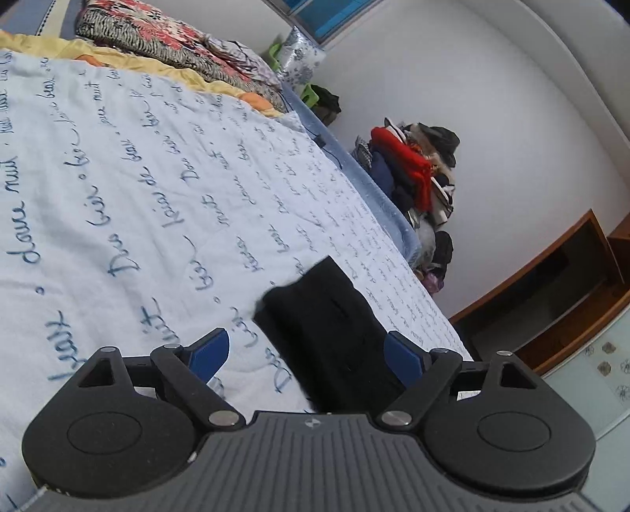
Estimate the distance between the camera and the spot at pixel (533, 233). I need it in feet. Leave out the unit. 7.0
Give me the depth of the bedspread at (118, 189). I need it in feet. Leave out the unit. 0.7
Report the depth value at the spot at pixel (337, 67). I need it in feet. Leave out the unit. 8.2
What's the distance from my viewpoint to the spot at pixel (260, 179)? I need it in feet. Leave out the unit. 1.4
